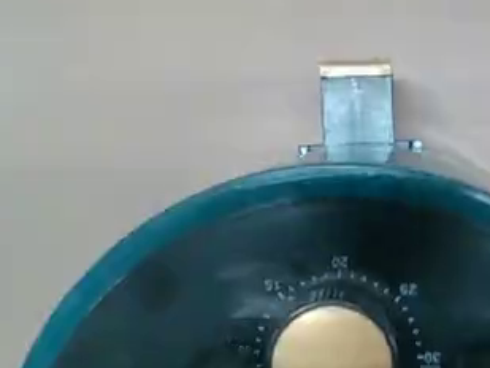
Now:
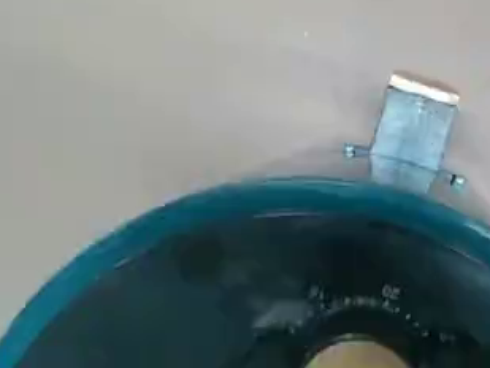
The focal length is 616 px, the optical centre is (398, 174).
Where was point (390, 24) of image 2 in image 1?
[322, 23]
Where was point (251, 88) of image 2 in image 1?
[212, 127]
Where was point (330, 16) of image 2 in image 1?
[263, 35]
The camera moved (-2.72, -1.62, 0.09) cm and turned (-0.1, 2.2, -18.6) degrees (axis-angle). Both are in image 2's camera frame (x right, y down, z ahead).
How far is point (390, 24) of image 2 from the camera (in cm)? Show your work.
Match in image 1: (322, 23)
Lens distortion: small
With the camera's turn undone = (322, 23) rotated by (0.1, -2.2, 18.6) degrees = (351, 1)
Disparity in x = 351 − 390 = -39 px
Pixels from centre = 351 − 398 = -47 px
Depth = (focal length × move right − pixels from centre × move ahead) ÷ disparity = (616 × (-2.72) − (-47) × 0.09) ÷ (-39) = (-1675.52 − (-4.23)) ÷ (-39) = -1671.29 ÷ (-39) = 42.9 cm
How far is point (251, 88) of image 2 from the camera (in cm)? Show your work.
Match in image 1: (212, 127)
Lens distortion: small
With the camera's turn undone = (212, 127) rotated by (0.1, -2.2, 18.6) degrees = (212, 64)
Disparity in x = 212 − 251 = -39 px
Pixels from centre = 212 − 398 = -186 px
Depth = (focal length × move right − pixels from centre × move ahead) ÷ disparity = (616 × (-2.72) − (-186) × 0.09) ÷ (-39) = (-1675.52 − (-16.74)) ÷ (-39) = -1658.78 ÷ (-39) = 42.5 cm
